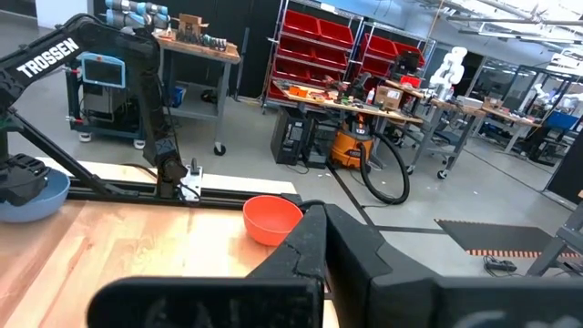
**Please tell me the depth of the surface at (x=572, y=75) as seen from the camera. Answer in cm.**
484.8 centimeters

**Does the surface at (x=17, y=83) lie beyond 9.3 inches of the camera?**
yep

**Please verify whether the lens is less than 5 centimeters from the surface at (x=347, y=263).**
nope

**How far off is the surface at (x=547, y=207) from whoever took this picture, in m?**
3.789 meters

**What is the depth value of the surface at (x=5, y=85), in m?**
0.446 meters

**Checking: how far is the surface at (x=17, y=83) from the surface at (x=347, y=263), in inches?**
24.2 inches

